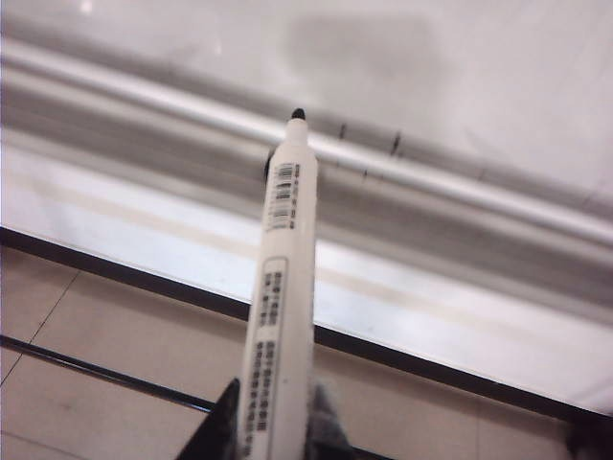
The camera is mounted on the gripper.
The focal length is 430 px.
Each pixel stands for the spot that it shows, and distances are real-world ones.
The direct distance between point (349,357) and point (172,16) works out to 1.116 m.
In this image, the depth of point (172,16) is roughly 0.262 m.
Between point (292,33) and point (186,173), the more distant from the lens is point (186,173).
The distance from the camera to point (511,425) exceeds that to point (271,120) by 0.891 m.
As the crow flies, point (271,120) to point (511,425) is 1.221 m.
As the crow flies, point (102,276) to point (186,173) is 1.127 m.
